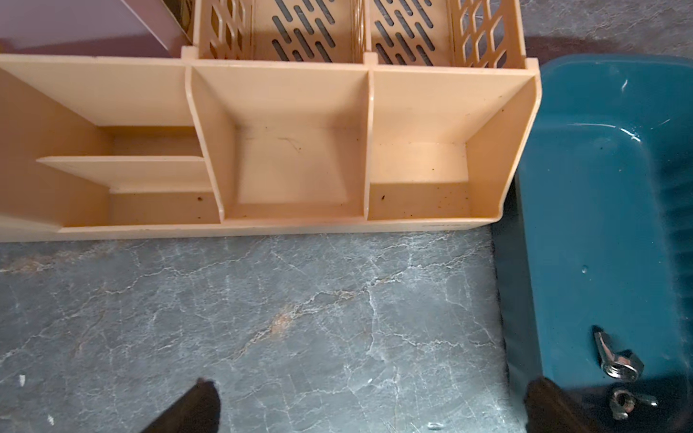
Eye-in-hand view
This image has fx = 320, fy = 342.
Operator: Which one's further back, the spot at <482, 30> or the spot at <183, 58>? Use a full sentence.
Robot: Between the spot at <482, 30> and the spot at <183, 58>, the one lying at greater depth is the spot at <482, 30>.
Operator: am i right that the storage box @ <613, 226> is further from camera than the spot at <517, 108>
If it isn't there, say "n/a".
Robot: Yep
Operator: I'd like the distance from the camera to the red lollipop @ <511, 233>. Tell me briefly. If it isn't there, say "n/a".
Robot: n/a
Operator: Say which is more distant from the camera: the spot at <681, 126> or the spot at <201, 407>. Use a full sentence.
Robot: Measured from the camera, the farther of the spot at <681, 126> and the spot at <201, 407> is the spot at <681, 126>.
